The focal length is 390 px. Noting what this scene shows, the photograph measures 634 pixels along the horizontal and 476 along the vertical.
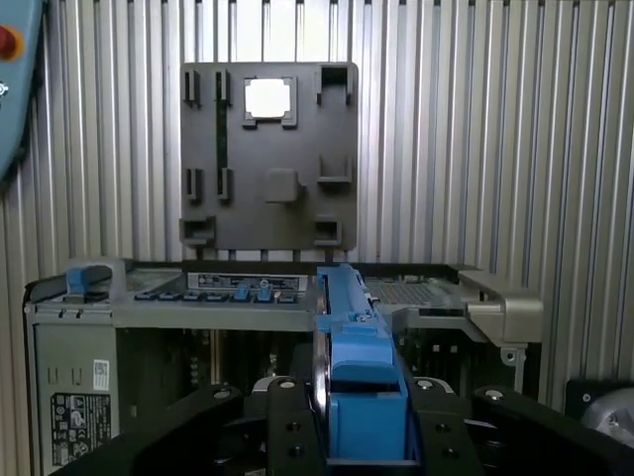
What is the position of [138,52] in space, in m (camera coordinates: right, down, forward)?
(-0.211, -0.225, 0.456)

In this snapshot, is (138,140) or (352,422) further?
(138,140)

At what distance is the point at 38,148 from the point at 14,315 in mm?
210

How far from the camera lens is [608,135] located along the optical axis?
0.458m

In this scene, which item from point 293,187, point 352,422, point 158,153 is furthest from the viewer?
point 158,153

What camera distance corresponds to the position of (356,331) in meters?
0.129

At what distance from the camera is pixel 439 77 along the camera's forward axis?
17.86 inches

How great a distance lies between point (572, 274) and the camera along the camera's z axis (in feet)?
1.552

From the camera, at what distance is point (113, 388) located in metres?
0.317

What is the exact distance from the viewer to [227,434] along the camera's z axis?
104 millimetres

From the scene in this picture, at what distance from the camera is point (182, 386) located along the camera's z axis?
45.3 centimetres

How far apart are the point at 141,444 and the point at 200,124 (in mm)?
423

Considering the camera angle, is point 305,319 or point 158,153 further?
point 158,153

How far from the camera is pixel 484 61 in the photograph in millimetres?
452

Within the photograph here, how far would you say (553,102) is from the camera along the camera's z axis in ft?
1.499

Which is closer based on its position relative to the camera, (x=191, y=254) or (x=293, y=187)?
(x=293, y=187)

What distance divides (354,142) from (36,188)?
389mm

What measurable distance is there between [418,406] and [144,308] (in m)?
0.259

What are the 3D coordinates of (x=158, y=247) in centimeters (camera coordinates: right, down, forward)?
(-19.3, 0.5, 47.5)

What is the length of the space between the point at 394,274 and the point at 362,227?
0.068m

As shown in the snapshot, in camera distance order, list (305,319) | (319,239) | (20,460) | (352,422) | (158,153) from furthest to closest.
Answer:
(20,460)
(158,153)
(319,239)
(305,319)
(352,422)

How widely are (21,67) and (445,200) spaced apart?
1.650ft

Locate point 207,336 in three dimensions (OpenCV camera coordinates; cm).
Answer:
(-12.8, 10.9, 45.5)
